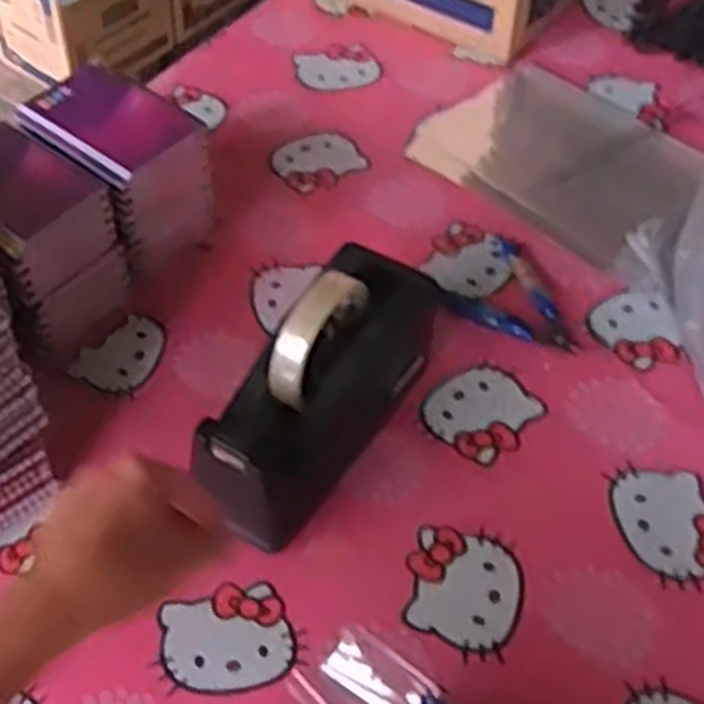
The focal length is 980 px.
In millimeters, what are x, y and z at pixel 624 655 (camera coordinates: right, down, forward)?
(165, 187, 620)

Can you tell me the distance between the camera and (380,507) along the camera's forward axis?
0.681 m

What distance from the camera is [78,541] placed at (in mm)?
439

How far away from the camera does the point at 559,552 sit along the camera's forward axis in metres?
0.664

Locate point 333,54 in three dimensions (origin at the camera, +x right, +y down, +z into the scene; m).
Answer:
(-0.022, -0.305, 1.038)

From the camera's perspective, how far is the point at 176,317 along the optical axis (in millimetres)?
798

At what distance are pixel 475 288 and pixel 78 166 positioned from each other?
33.0 centimetres

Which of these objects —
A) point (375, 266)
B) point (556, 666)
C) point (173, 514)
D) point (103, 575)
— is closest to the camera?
point (103, 575)

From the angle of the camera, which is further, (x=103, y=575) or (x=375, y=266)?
(x=375, y=266)

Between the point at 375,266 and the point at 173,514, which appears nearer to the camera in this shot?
the point at 173,514

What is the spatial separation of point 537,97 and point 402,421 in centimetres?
43.5

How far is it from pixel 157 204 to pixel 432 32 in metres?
0.436

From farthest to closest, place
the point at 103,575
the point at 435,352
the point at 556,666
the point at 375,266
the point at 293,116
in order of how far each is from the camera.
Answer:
the point at 293,116 > the point at 435,352 > the point at 375,266 > the point at 556,666 > the point at 103,575

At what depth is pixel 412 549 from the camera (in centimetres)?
66.1

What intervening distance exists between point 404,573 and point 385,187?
0.384 metres

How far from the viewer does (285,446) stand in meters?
0.623

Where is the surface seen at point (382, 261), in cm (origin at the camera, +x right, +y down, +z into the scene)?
(1.9, -6.2, 70.0)

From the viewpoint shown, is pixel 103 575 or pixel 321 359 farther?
pixel 321 359

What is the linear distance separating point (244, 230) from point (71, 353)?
0.629 ft

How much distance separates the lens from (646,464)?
713 mm

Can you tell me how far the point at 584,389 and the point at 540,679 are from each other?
0.232m

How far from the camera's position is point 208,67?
40.54 inches

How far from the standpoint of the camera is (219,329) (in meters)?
0.789
